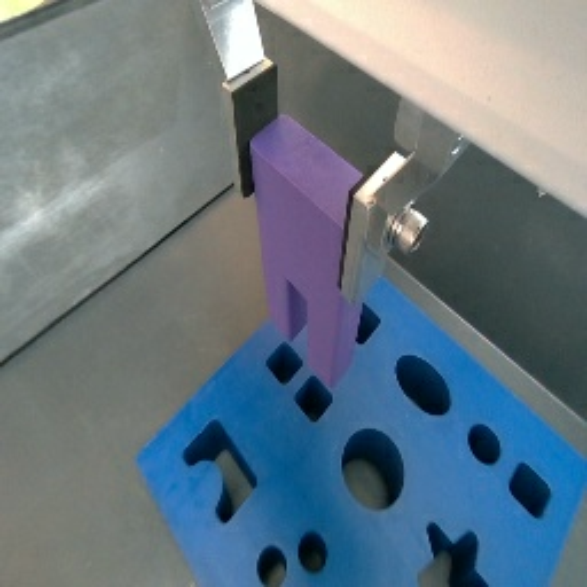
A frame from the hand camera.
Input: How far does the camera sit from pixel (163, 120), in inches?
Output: 16.7 in.
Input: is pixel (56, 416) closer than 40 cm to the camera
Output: Yes.
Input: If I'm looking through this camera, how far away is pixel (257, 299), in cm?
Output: 38.0 cm.
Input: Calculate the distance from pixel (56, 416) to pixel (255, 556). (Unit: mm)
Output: 218 mm.
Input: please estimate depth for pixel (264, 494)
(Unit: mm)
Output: 241 mm.
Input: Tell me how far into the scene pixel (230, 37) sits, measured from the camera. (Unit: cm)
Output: 12.3 cm.
